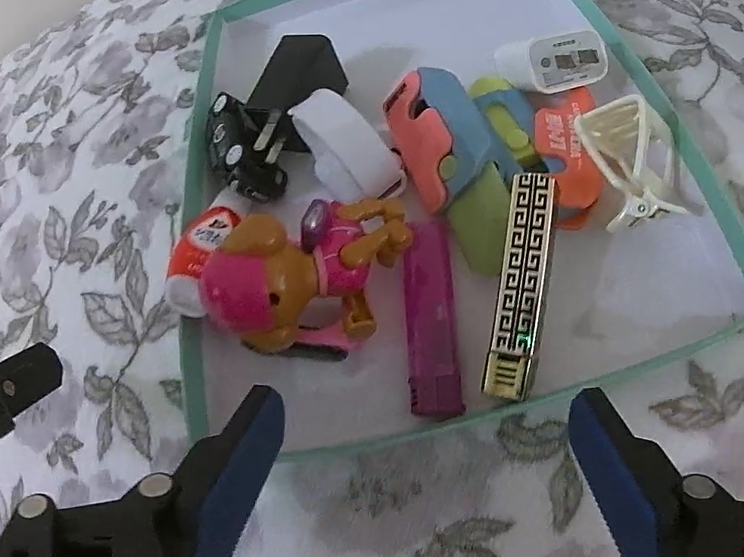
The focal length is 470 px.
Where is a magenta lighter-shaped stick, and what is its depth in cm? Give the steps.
Position in the image: (433, 353)
Edges: (406, 321), (454, 317)
Size in pixels = √((454 - 406)² + (321 - 317)²) = 48 px
Actual size ≈ 1.9 cm
Distance = focal length × actual size / size in pixels = 470 × 1.9 / 48 = 18.6 cm
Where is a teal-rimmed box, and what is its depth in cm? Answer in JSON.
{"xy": [197, 189], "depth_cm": 21.5}
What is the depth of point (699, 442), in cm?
15.2
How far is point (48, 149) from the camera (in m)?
0.290
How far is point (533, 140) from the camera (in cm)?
19.7
